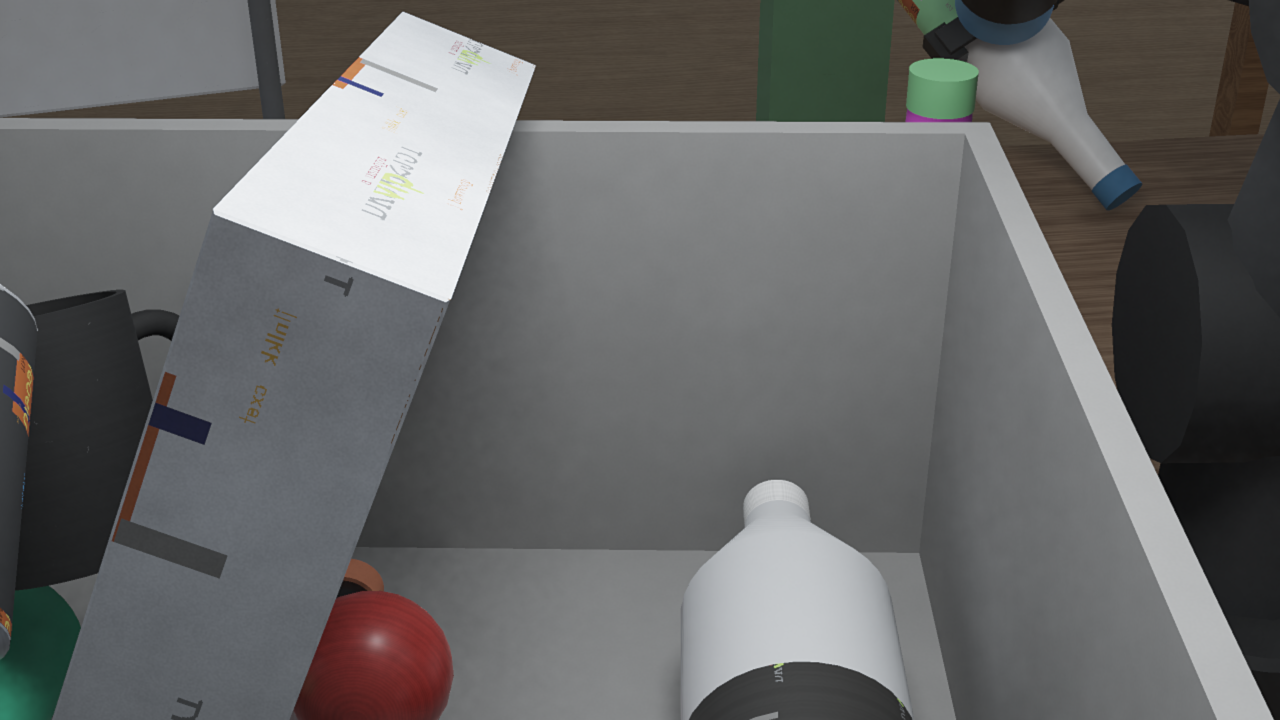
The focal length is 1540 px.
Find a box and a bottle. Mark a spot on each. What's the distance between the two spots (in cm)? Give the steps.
Box: pixel (292, 385), depth ~ 37.0 cm
Bottle: pixel (1040, 98), depth ~ 108.3 cm
Offset in the image plane ~ 41.2 cm
Depth offset = 108.3 - 37.0 = 71.3 cm
Distance = sqrt(offset in the image plane**2 + depth offset**2) = sqrt(41.2**2 + 71.3**2) = 82.3 cm
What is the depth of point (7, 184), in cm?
65.9
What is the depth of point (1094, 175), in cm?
107.7
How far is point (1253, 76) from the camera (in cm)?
292.0
